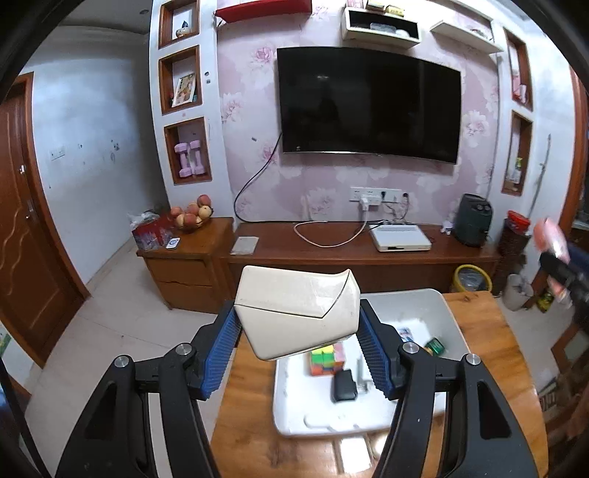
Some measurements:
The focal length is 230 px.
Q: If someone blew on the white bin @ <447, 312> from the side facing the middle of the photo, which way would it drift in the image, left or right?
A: right
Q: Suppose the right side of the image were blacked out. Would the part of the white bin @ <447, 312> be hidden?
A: yes
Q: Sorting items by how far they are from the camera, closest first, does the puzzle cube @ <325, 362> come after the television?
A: no
